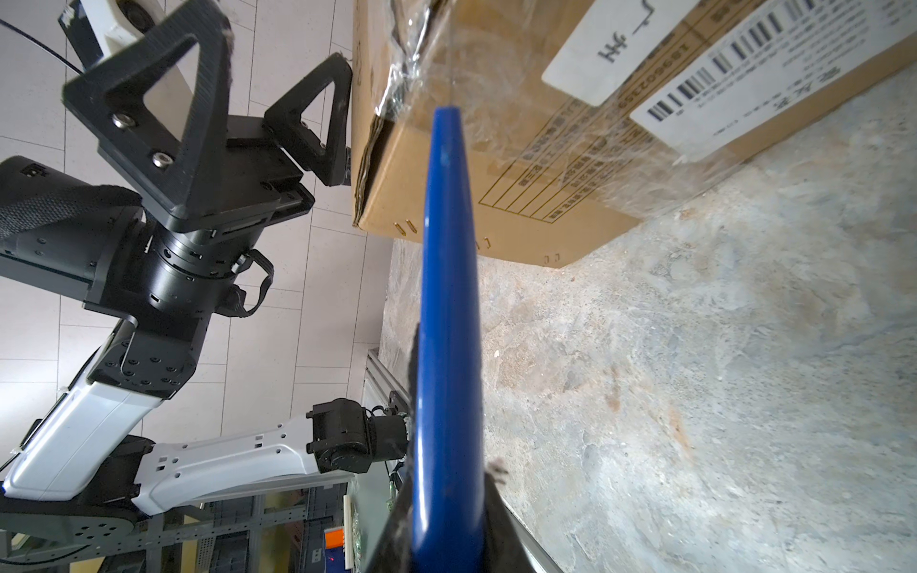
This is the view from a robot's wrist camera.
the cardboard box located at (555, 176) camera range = 16.4 centimetres
